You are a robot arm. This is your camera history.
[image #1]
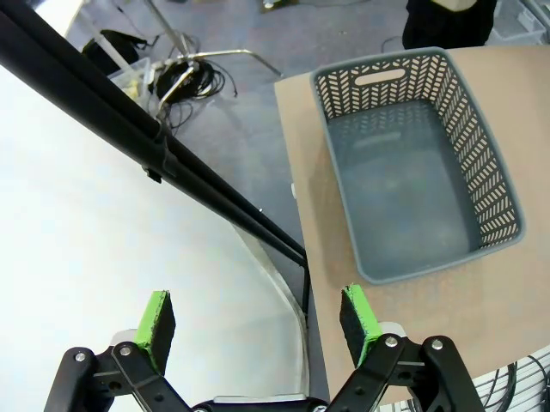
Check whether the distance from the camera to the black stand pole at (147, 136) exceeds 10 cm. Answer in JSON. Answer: {"answer": true}
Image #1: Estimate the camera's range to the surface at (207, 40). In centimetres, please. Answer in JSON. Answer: {"answer_cm": 192.5}
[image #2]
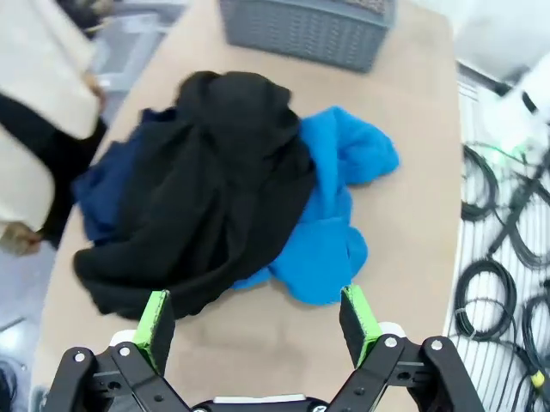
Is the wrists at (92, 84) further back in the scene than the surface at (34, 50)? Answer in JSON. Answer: {"answer": true}
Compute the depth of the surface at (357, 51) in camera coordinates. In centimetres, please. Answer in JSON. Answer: {"answer_cm": 46.5}
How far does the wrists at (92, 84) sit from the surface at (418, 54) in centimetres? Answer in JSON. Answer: {"answer_cm": 73.8}
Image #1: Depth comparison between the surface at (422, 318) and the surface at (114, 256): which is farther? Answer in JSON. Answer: {"answer": "surface at (114, 256)"}
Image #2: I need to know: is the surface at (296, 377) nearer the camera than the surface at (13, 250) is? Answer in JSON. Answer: {"answer": true}
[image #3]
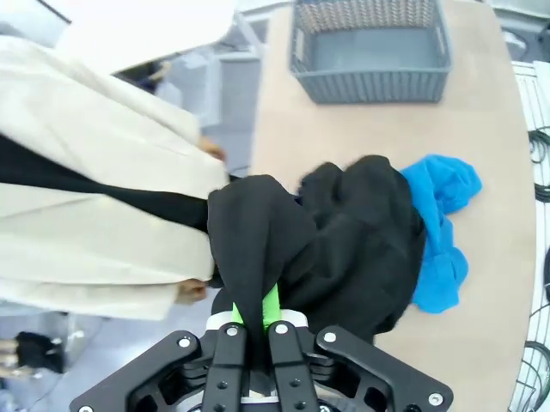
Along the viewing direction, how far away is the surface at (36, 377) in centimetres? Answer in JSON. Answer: {"answer_cm": 225.9}
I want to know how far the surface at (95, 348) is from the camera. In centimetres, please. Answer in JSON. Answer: {"answer_cm": 195.5}
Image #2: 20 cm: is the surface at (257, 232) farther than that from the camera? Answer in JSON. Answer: {"answer": true}
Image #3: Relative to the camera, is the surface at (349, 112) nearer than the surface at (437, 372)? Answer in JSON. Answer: {"answer": false}
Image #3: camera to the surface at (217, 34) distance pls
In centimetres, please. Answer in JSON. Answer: {"answer_cm": 80.0}
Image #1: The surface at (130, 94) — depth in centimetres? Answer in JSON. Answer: {"answer_cm": 178.6}
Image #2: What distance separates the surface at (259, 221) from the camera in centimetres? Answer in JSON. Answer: {"answer_cm": 31.0}
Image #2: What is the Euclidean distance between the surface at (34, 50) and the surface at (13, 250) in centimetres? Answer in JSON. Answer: {"answer_cm": 41.1}
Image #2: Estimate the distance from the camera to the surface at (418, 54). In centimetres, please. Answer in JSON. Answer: {"answer_cm": 53.6}
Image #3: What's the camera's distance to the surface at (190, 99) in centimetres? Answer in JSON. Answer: {"answer_cm": 193.7}
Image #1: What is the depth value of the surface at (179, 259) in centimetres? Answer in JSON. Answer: {"answer_cm": 73.5}
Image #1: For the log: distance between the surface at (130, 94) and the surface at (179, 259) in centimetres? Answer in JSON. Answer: {"answer_cm": 153.7}
